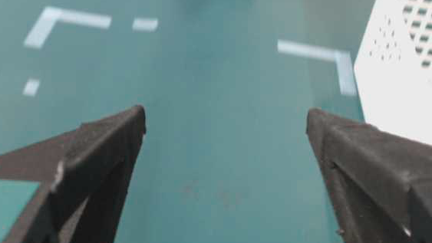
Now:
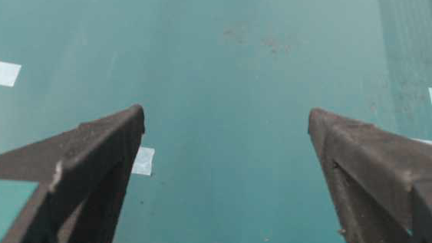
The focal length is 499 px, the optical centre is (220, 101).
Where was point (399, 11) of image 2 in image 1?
hidden
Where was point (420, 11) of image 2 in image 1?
hidden
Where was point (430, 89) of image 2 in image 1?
hidden
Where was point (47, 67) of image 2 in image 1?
hidden
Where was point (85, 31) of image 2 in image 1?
hidden
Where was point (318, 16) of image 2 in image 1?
[265, 166]
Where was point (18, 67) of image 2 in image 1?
out of view
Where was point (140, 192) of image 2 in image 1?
out of view
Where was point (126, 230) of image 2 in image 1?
out of view
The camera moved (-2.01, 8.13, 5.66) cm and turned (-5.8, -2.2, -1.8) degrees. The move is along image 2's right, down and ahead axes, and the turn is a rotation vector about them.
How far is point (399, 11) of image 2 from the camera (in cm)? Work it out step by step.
Match in image 1: hidden, so can't triangulate
Depth by eye ≈ 41.1 cm
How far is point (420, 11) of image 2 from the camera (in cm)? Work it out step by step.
Match in image 1: hidden, so can't triangulate
Depth by eye ≈ 41.5 cm
